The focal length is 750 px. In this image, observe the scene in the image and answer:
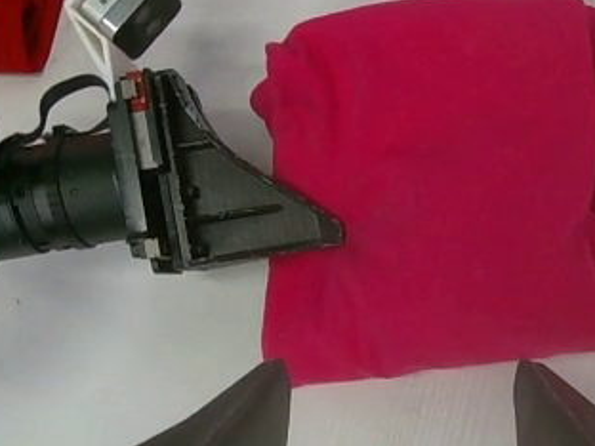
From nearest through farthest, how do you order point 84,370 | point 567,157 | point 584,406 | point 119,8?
point 584,406, point 567,157, point 119,8, point 84,370

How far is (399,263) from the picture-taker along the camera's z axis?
0.371m

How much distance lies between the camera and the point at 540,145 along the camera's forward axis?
1.133 ft

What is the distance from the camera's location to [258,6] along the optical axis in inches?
20.04

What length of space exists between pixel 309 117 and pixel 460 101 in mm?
85

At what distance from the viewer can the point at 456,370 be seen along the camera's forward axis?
0.376 metres

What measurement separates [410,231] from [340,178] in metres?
0.050

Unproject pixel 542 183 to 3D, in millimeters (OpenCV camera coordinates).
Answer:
(116, -19, 342)

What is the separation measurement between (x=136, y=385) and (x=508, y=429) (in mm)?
235

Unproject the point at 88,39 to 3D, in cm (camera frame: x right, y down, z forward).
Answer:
(-10.6, -9.5, 41.2)

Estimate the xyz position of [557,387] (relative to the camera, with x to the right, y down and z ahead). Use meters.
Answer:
(0.043, 0.027, 0.117)

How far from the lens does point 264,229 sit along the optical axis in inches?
15.31

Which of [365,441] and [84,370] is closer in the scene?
[365,441]

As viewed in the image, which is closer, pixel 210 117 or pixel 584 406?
pixel 584 406

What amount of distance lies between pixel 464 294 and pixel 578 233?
0.061m

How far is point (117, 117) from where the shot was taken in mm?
381

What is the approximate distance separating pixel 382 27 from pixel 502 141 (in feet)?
0.290

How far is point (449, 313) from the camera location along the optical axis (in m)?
0.354

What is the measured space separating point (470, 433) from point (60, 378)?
0.278 metres

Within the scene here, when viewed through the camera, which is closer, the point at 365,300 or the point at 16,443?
the point at 365,300

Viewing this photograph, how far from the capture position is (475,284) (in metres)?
0.349

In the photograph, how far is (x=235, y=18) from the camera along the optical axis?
0.515 meters

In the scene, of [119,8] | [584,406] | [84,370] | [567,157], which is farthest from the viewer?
[84,370]
